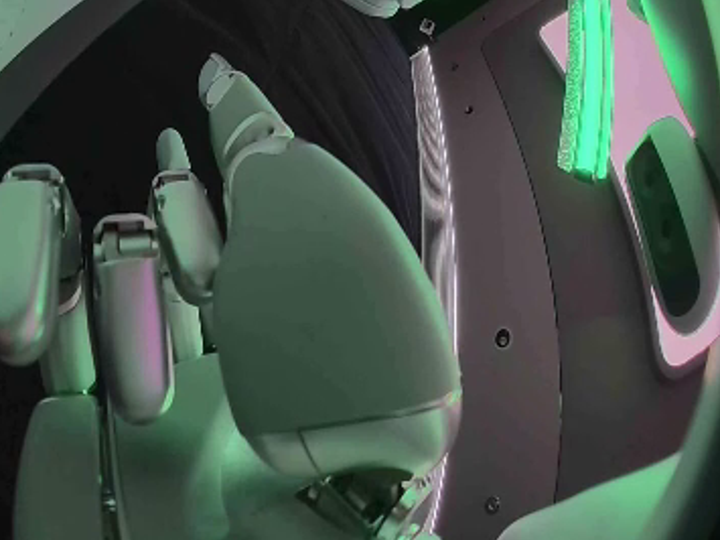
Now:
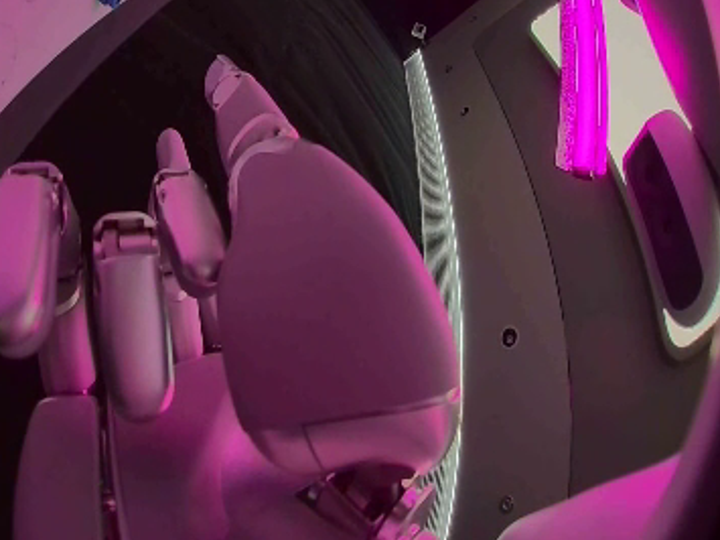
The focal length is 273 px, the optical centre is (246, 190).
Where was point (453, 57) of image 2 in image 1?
[460, 56]
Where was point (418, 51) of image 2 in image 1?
[426, 47]
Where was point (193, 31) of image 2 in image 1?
[200, 8]
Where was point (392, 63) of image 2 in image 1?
[398, 57]
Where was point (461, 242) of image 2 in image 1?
[459, 243]
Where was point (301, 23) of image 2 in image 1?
[308, 9]
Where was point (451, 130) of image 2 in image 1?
[454, 129]
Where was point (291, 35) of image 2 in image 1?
[298, 20]
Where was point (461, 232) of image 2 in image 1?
[460, 233]
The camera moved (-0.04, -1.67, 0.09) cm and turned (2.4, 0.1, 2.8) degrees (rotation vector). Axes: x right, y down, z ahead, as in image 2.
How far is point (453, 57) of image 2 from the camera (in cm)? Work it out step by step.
Same point in image 1: (460, 56)
Lens distortion: too large to triangulate
Depth by eye ≈ 205.2 cm
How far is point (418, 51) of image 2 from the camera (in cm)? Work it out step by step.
Same point in image 1: (426, 47)
Lens distortion: too large to triangulate
Depth by eye ≈ 251.7 cm
